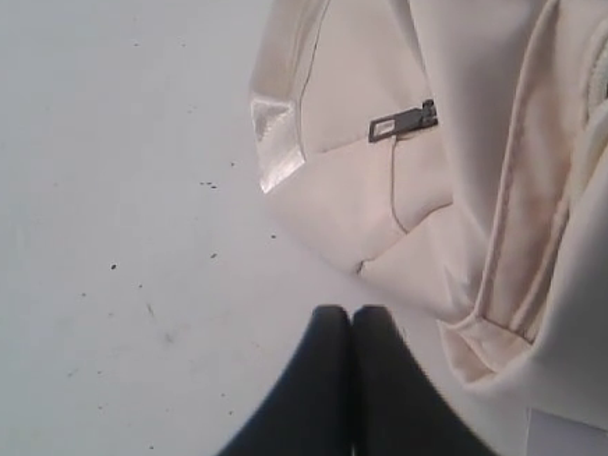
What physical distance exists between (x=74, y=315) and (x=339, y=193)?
117mm

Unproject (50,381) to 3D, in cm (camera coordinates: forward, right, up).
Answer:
(26.3, -9.2, -5.5)

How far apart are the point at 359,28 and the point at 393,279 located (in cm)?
12.2

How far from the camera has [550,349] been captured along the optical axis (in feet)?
0.519

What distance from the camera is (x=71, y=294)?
28.7 centimetres

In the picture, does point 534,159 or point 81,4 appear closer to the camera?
point 534,159

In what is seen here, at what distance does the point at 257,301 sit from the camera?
27.3 cm

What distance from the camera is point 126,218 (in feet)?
1.019

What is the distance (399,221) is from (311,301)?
0.068 meters

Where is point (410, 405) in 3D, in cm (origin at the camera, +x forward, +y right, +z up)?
(8.5, 1.3, -2.1)

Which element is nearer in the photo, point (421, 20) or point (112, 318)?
point (421, 20)

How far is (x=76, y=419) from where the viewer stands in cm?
25.1

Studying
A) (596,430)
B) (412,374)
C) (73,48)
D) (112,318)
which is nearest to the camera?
(412,374)

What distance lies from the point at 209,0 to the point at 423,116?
248 millimetres

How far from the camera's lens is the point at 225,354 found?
260 mm

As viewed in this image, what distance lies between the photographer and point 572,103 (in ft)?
0.453

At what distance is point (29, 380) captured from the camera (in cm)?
26.4

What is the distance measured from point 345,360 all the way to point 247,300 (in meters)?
0.180

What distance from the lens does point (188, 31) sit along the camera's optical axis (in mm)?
404

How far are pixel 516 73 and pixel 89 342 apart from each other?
0.195 m

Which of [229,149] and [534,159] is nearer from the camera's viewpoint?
[534,159]

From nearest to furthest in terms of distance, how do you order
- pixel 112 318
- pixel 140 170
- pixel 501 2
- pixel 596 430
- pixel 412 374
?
pixel 412 374 < pixel 501 2 < pixel 596 430 < pixel 112 318 < pixel 140 170

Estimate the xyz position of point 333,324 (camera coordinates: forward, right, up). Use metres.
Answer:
(0.108, 0.005, -0.015)
